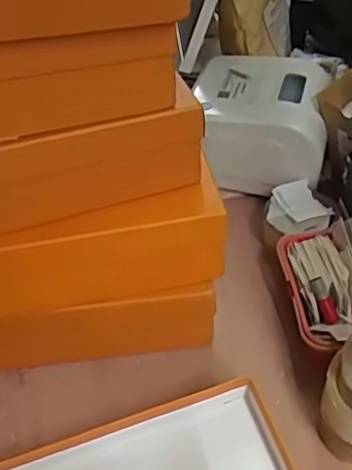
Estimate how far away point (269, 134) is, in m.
0.805
